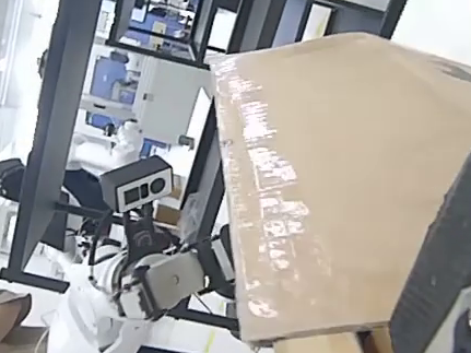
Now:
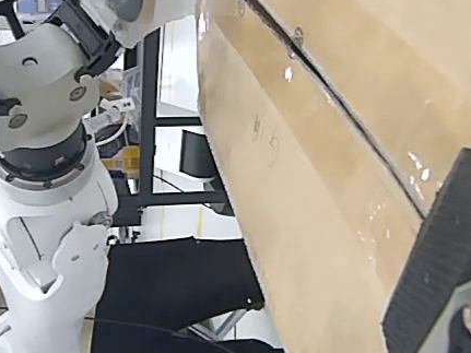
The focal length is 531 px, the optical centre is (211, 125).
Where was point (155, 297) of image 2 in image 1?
out of view
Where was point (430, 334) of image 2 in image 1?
on the gripper
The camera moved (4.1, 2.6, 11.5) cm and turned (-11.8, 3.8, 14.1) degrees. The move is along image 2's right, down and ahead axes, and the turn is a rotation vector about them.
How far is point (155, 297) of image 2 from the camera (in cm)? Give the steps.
In image 1: out of view, so can't triangulate
Depth ≈ 101.0 cm
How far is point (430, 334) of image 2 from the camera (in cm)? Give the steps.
In image 1: it moves with the camera, so can't triangulate
Depth ≈ 7.6 cm
